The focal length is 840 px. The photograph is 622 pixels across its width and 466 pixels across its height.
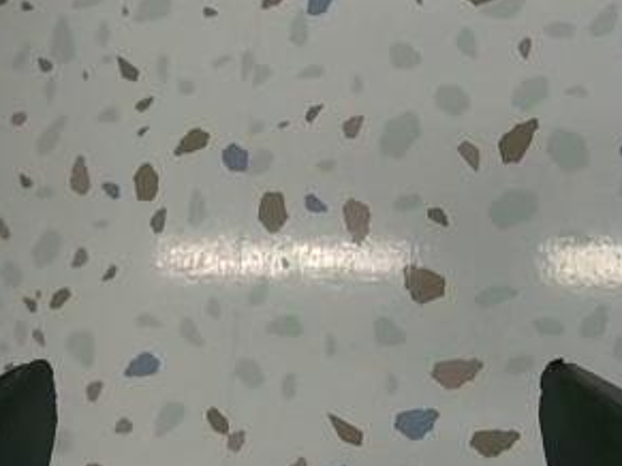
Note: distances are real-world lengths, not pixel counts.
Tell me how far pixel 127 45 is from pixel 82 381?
0.555 ft

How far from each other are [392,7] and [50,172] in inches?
7.61

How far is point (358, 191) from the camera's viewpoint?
1.200 feet

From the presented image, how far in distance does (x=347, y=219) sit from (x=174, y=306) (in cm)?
9.4

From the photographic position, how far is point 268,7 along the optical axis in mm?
398

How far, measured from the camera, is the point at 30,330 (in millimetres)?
425

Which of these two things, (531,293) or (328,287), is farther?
(328,287)

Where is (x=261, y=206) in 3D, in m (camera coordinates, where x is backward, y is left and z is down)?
(-0.383, 0.022, -0.012)

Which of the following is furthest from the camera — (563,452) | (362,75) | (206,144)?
(206,144)

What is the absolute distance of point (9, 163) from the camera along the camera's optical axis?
0.448 metres

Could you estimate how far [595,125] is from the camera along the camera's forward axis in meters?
0.331

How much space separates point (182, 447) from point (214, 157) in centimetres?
13.5

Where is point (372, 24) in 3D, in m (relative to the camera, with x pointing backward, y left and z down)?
(-0.376, -0.027, -0.091)

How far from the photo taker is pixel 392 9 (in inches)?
14.68

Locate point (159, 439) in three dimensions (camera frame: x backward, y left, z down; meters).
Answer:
(-0.385, 0.071, 0.096)

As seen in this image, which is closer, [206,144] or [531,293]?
[531,293]

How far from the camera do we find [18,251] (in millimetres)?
436

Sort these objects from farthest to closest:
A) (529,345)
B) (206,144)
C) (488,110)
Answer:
1. (206,144)
2. (488,110)
3. (529,345)

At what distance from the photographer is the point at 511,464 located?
0.322 m

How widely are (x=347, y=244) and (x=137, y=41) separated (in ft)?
0.514

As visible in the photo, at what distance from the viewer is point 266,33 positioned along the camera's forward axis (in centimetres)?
39.7

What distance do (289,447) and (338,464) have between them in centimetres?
2.4

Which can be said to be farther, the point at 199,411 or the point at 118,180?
the point at 118,180
